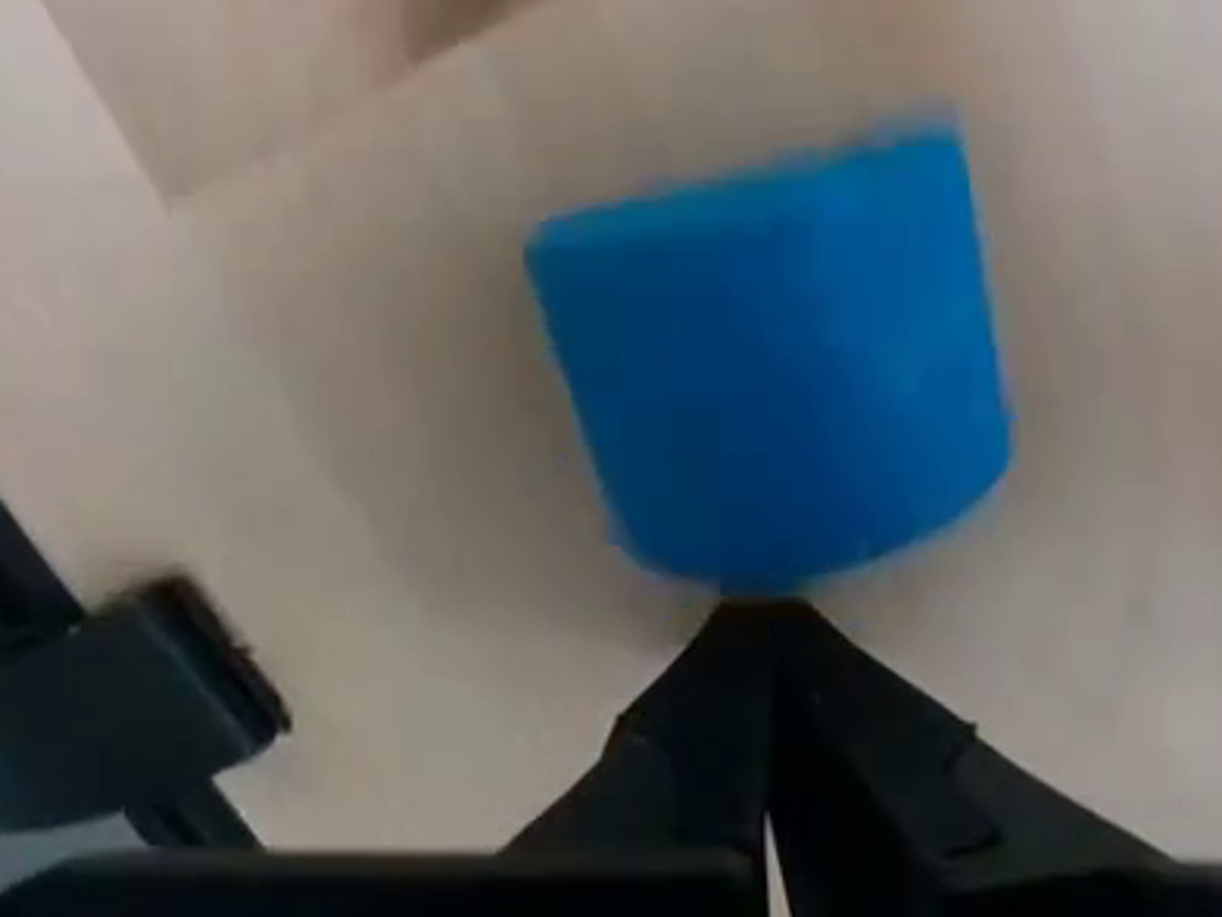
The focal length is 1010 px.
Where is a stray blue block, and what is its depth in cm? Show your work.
Pixel: (765, 300)
Edge pixels: (585, 426), (989, 322)
Apparent size = sqrt((989 - 585)^2 + (426 - 322)^2) = 417 px
Actual size: about 3.6 cm
Depth = focal length * actual size / apparent size = 1010 * 3.6 / 417 = 8.7 cm
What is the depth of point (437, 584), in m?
0.112
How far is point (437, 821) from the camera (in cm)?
12.9
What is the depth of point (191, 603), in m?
0.120
